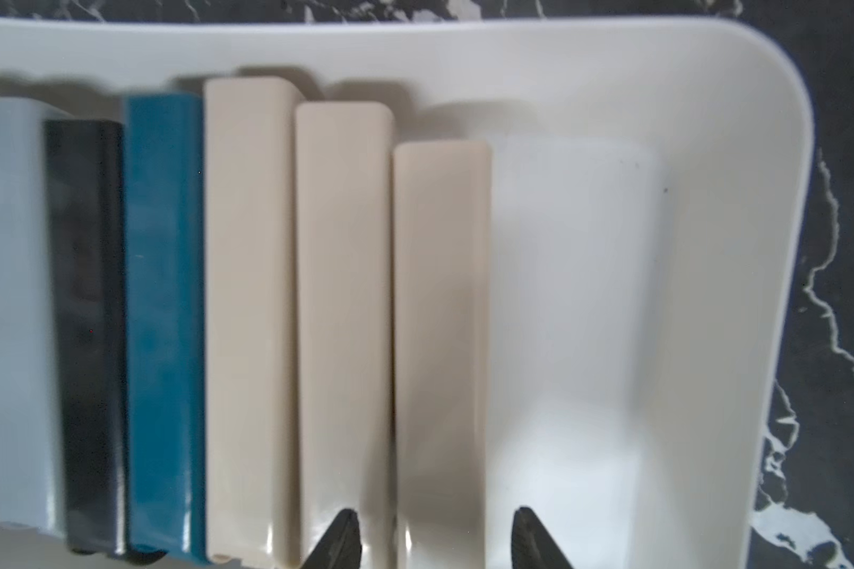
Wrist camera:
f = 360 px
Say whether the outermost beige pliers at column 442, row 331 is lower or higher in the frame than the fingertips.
Higher.
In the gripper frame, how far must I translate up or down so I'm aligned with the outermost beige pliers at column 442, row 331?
Up by 4.3 cm.
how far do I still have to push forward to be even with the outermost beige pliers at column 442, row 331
2.2 cm.
